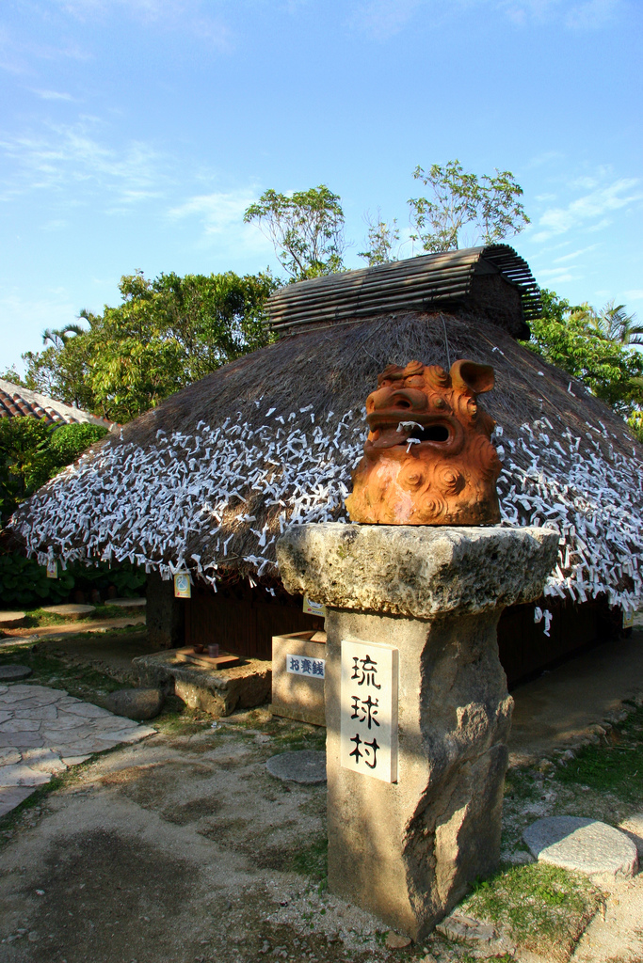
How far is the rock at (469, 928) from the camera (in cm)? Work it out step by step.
Endpoints: (435, 926), (495, 932)
Physical span: about 26.1 cm
Span in pixels = sqrt((495 - 435)^2 + (932 - 926)^2) = 60 px
Focal length: about 640 px
Distance from the camera = focal length * physical span / span in pixels = 640 * 26.1 / 60 = 278.4 cm
